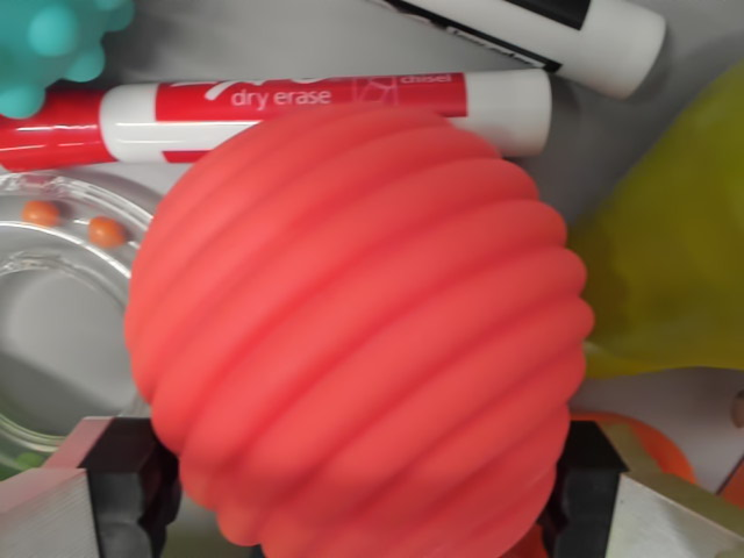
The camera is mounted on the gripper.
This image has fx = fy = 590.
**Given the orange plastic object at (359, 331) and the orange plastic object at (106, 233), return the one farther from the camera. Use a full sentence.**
Of the pair the orange plastic object at (359, 331) and the orange plastic object at (106, 233), the one farther out is the orange plastic object at (106, 233).

